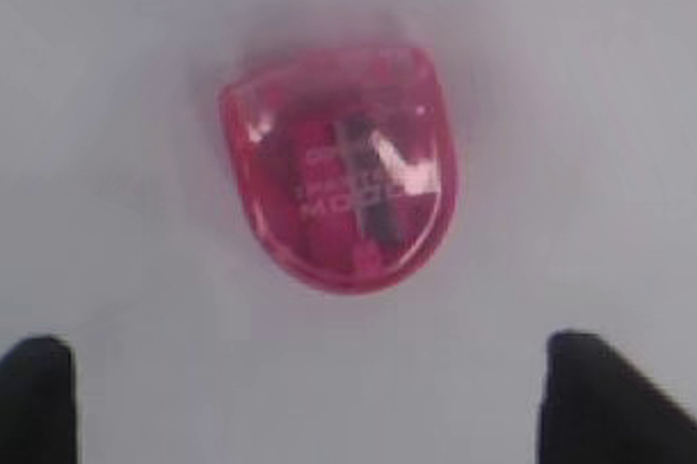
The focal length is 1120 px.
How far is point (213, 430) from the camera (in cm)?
21.2
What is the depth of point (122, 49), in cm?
19.1
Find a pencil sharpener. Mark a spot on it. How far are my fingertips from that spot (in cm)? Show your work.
Where the fingertips would meet: at (311, 416), depth ≈ 12.0 cm
Pencil sharpener: at (341, 147), depth ≈ 18.3 cm
Forward = object depth - fingertip depth = 18.3 - 12.0 = 6.3 cm
Right of the fingertips ≈ 0.6 cm
Down from the fingertips ≈ -2.7 cm
Distance = √(forward² + right² + down²) = √(6.3² + 0.6² + (-2.7)²) = 6.9 cm
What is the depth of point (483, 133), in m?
0.201
